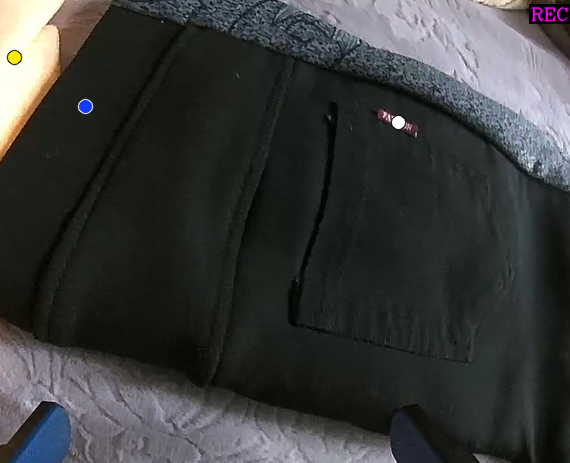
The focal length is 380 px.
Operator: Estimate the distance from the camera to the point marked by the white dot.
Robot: 169 millimeters.
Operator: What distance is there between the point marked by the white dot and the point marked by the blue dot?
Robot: 133 millimeters.
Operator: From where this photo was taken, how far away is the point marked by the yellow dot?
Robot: 123 millimeters.
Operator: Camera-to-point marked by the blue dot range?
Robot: 130 millimeters.
